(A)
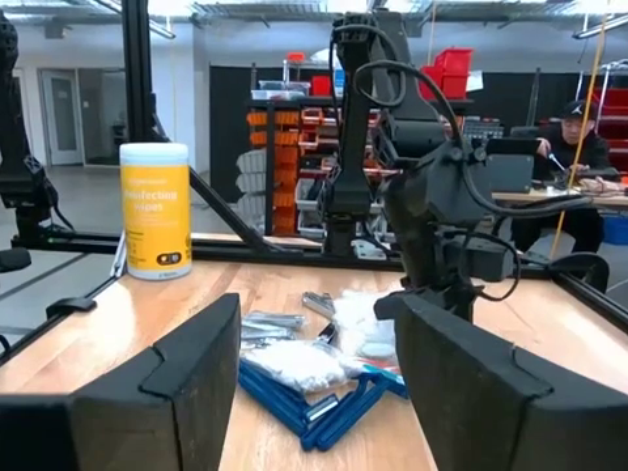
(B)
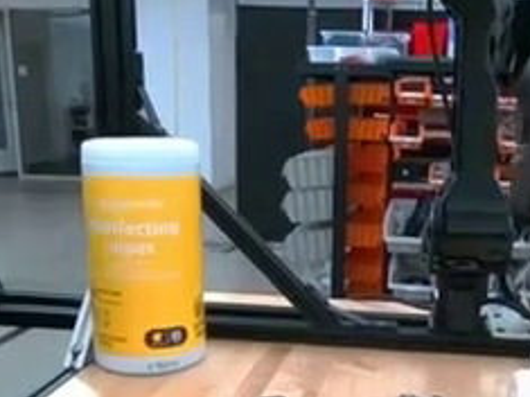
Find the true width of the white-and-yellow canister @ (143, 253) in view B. Probably around 10.6 centimeters.
